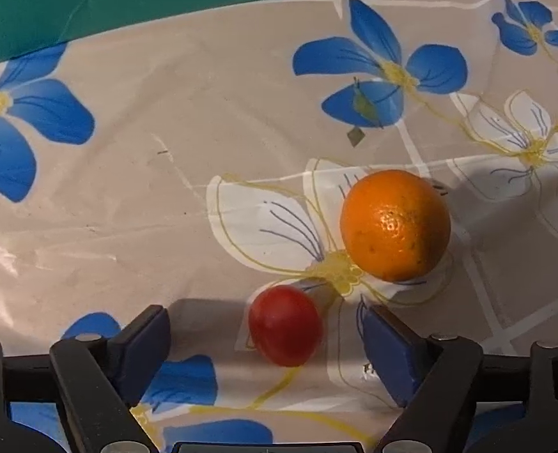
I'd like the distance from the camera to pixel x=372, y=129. 21.8cm
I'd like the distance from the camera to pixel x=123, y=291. 16.6cm
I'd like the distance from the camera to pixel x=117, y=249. 17.2cm
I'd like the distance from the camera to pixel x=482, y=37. 27.0cm
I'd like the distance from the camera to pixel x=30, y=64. 20.1cm
